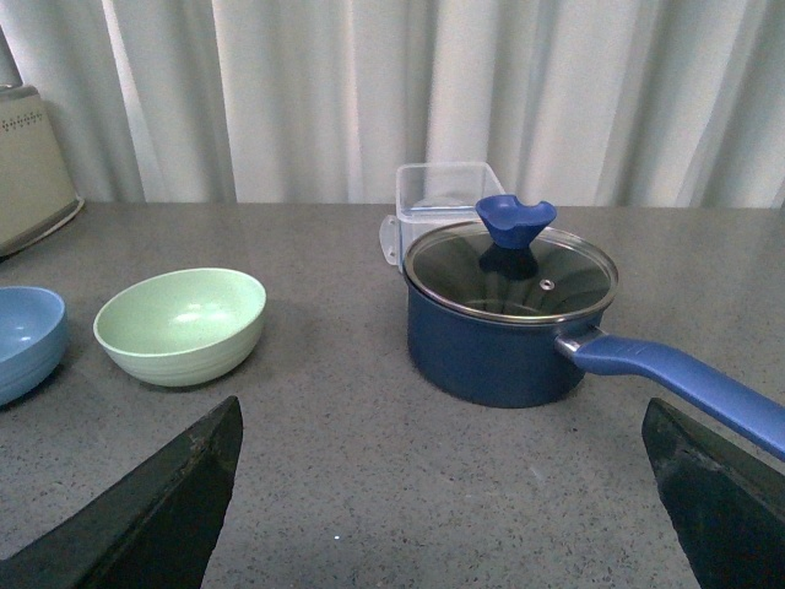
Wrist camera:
For the green bowl at pixel (180,328) and the pot at pixel (483,346), the object farther from the fingertips of the gripper is the green bowl.
The side of the image the green bowl at pixel (180,328) must move toward to reach the blue bowl at pixel (31,365) is the left.
